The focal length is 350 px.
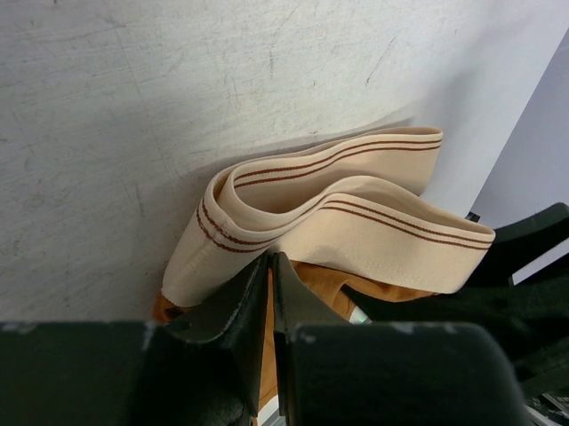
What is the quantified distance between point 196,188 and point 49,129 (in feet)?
0.14

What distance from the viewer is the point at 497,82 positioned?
0.28 meters

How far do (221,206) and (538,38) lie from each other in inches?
13.88

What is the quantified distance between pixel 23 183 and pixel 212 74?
50mm

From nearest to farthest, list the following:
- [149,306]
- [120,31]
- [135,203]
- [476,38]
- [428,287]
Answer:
[120,31], [135,203], [149,306], [428,287], [476,38]

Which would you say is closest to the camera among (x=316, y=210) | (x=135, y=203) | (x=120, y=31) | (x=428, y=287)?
(x=120, y=31)

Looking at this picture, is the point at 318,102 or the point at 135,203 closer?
the point at 135,203

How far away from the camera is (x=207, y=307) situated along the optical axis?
0.09 metres

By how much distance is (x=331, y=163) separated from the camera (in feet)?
0.48

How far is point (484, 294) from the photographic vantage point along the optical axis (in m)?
0.17

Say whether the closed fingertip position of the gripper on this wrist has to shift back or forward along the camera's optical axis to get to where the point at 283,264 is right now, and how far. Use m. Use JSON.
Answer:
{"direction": "back", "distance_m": 0.027}

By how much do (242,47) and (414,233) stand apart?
0.11 meters

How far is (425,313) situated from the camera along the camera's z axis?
0.18 meters

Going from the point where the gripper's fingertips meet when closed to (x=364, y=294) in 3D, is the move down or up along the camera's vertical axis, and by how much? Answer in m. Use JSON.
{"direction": "down", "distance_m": 0.023}

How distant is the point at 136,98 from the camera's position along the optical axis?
78 millimetres

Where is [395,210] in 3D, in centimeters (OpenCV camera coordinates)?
(5.0, -0.3, 15.5)

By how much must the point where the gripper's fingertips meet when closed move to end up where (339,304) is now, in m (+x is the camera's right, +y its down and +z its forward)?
(0.037, 0.032, 0.047)

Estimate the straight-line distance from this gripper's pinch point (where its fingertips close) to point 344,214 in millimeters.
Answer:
37

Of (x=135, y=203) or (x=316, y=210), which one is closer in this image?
(x=135, y=203)

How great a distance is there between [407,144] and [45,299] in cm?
16.3

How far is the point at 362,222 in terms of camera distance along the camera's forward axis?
15.6 cm

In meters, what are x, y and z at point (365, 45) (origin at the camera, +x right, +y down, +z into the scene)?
(0.031, -0.064, 0.130)

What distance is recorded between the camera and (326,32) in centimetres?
11.1

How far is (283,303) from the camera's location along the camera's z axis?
8.8 centimetres

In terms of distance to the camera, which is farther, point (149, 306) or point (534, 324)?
point (534, 324)

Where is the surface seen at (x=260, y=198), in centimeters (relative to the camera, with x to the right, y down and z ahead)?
(-0.8, -0.7, 12.6)

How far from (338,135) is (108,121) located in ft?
0.32
